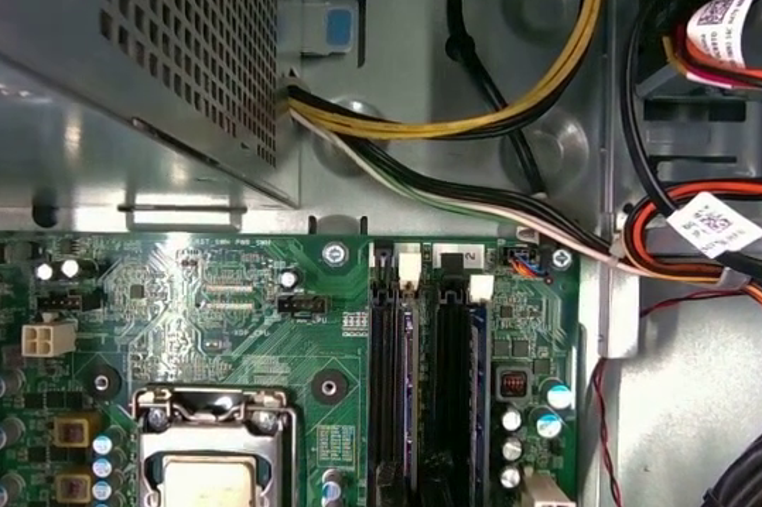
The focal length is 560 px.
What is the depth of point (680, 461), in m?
0.195
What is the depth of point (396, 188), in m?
0.176
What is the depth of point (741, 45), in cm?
11.9
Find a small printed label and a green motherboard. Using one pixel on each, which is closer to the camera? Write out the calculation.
Small printed label: pixel (716, 229), depth ≈ 10.9 cm
Green motherboard: pixel (54, 335), depth ≈ 17.2 cm
Comparison: 10.9 < 17.2
Closer: small printed label
